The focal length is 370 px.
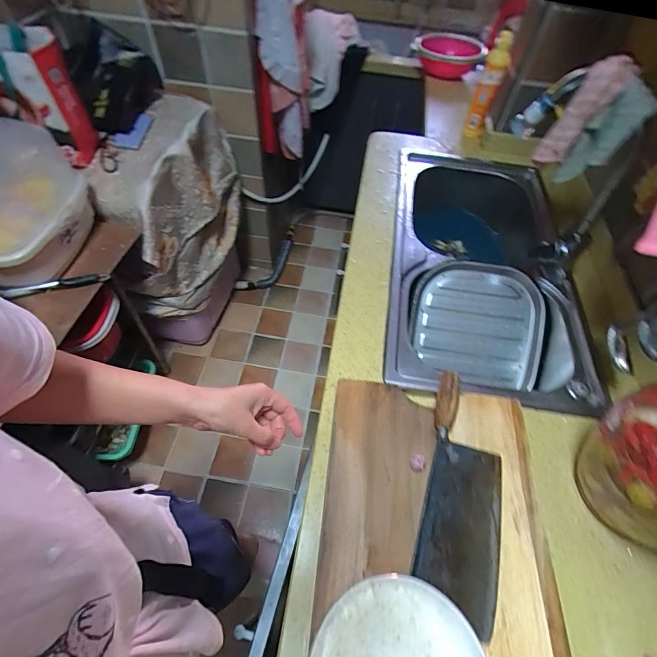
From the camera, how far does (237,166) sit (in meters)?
1.441

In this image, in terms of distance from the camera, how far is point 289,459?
1.373 m

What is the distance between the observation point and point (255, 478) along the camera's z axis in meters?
1.344

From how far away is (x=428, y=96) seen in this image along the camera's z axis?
1.183 metres

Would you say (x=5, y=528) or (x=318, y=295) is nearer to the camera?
(x=5, y=528)

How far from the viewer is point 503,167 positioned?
996mm

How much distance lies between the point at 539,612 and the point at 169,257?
1.155m

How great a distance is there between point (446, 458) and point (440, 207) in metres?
0.817

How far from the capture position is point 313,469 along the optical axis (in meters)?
0.550

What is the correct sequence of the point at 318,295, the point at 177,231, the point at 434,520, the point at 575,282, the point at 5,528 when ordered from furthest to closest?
the point at 318,295 > the point at 177,231 > the point at 575,282 > the point at 434,520 > the point at 5,528

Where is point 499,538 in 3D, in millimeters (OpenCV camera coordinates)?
(224, 276, 480)

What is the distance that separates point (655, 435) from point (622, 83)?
19.35 inches

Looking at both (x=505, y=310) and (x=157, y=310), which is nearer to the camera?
(x=505, y=310)

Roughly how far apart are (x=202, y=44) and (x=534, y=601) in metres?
1.640

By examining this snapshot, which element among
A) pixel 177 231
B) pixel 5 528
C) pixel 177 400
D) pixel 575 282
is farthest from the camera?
pixel 177 231

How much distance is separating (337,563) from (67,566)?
326mm

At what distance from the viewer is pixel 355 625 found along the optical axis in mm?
400

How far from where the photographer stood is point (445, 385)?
0.567 meters

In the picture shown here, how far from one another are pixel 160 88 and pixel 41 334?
1.361 meters

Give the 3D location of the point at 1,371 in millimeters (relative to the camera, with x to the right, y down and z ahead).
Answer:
(-237, 31, 265)

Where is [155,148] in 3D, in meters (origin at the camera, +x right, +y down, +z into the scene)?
(-0.523, -0.546, 1.108)

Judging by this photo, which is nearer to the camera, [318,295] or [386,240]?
[386,240]

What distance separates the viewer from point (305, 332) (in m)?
1.700
